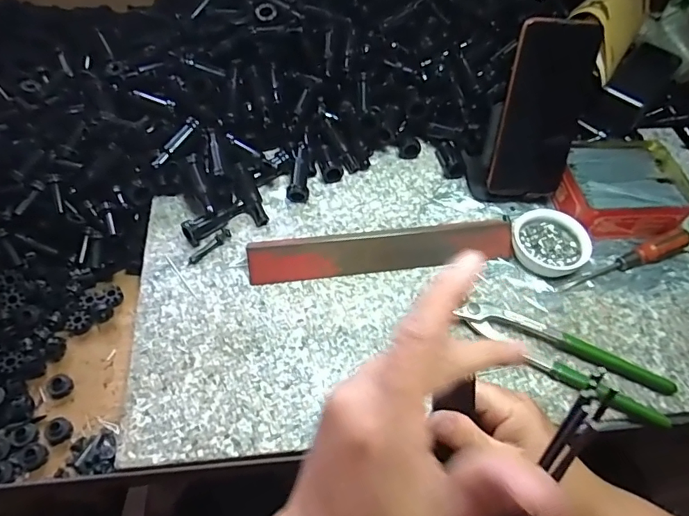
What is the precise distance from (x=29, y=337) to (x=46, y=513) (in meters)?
0.70

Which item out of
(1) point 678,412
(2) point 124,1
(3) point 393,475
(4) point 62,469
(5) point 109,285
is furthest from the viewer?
(2) point 124,1

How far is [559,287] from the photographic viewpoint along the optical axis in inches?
19.03

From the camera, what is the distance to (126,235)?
47.7 cm

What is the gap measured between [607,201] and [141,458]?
496 millimetres

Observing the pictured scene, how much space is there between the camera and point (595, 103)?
0.57 m

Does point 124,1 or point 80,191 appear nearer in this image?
point 80,191

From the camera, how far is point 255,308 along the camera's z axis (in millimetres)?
447

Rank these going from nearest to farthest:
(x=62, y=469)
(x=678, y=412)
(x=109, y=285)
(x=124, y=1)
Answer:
(x=62, y=469) → (x=678, y=412) → (x=109, y=285) → (x=124, y=1)

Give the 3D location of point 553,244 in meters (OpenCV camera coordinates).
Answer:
(0.214, -0.014, 0.500)

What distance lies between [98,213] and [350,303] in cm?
26.6

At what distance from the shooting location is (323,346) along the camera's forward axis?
42.9 centimetres

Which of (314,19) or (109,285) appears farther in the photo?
(314,19)

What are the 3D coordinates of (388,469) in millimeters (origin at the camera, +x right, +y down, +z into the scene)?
(15, 72, 166)

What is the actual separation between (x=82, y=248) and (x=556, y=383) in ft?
1.52

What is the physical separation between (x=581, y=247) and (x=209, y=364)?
37.4 cm

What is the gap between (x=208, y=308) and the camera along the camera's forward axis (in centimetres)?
44.4

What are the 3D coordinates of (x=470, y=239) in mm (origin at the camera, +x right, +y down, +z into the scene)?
(125, -19, 486)

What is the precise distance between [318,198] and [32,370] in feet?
1.02

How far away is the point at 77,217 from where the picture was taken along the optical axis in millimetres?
473

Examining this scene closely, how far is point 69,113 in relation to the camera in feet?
1.61

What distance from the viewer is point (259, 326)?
0.44 m

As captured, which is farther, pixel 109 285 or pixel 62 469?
pixel 109 285
